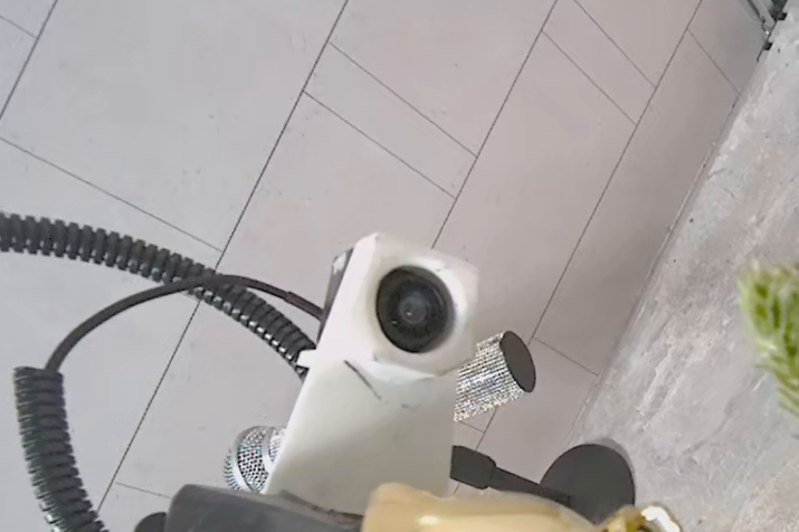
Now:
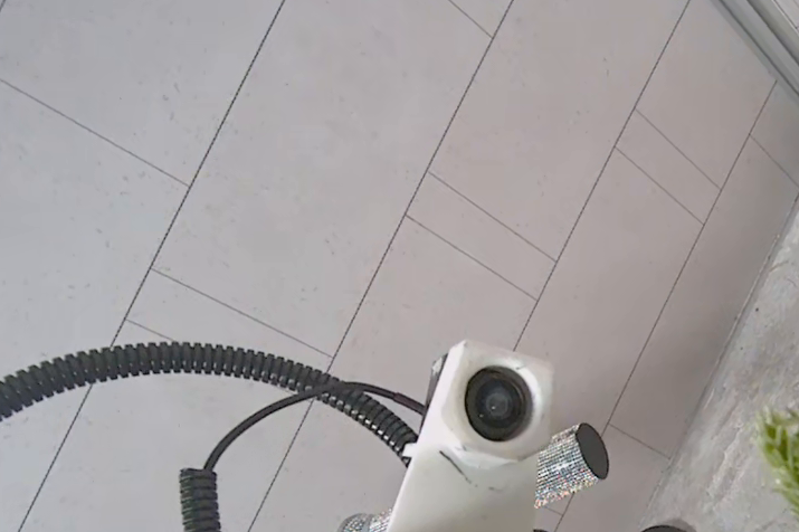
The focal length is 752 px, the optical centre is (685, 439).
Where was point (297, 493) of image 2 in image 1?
[185, 402]
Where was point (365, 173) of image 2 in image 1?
[255, 39]
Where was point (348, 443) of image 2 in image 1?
[238, 346]
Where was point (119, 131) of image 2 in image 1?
out of view
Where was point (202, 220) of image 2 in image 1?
[56, 81]
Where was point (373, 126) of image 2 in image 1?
out of view
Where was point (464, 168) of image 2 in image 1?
[371, 41]
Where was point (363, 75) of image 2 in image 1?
out of view
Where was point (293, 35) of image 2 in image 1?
out of view
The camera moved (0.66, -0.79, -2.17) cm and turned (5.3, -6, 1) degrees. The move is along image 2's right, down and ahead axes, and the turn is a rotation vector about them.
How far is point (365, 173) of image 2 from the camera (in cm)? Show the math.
In image 1: (255, 39)
Lens distortion: small, but non-square pixels can throw off triangulation
Estimated depth ≈ 59.0 cm
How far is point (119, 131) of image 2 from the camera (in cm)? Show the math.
In image 1: out of view, so can't triangulate
Estimated depth ≈ 50.5 cm
